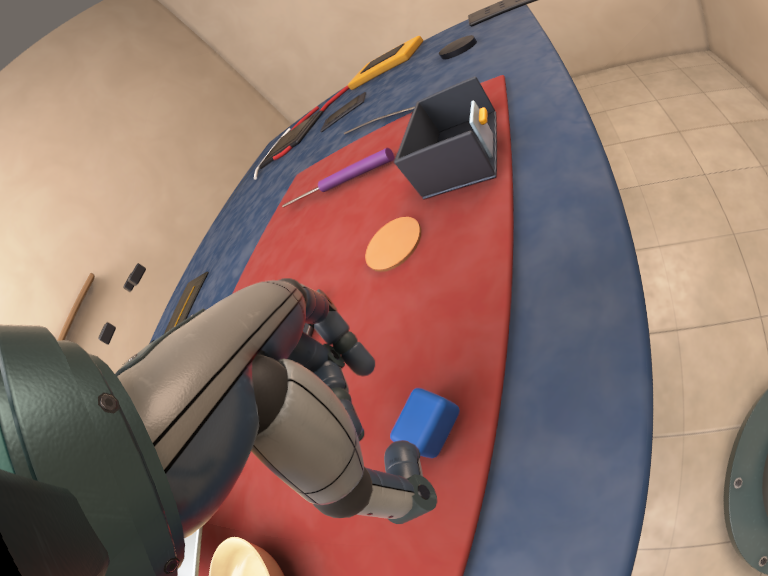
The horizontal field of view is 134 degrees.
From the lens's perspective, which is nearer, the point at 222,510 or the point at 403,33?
the point at 222,510

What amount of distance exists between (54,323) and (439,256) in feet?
6.09

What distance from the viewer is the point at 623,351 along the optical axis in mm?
162

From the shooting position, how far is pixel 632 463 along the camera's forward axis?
4.93 inches

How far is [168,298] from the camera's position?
1.58m

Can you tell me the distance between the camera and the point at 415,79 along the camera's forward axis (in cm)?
66.6

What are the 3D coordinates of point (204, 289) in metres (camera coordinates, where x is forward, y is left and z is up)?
(0.768, 0.468, -0.004)

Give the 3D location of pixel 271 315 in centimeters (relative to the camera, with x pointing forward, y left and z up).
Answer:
(9.5, 3.4, -0.8)

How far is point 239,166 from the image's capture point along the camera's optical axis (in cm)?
202.5

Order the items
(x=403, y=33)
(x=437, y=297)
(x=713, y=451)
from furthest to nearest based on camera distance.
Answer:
(x=403, y=33), (x=713, y=451), (x=437, y=297)

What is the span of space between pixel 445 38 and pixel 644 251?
0.92m

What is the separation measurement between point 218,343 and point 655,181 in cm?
142.7

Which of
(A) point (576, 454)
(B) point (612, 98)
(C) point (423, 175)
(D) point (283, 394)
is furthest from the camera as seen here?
(B) point (612, 98)

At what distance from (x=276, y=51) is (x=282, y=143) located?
1448mm

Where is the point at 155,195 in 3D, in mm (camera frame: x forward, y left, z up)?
(1548, 1341, 543)

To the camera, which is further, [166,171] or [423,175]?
[166,171]

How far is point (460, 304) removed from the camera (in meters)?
0.25

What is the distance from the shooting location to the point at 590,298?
0.636 feet

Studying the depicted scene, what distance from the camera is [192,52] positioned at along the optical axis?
169.2 centimetres

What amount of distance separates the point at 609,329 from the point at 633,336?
1.7 centimetres

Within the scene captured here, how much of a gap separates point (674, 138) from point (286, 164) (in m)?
1.56

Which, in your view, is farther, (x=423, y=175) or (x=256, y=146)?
(x=256, y=146)

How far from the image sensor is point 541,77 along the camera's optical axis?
0.37 meters
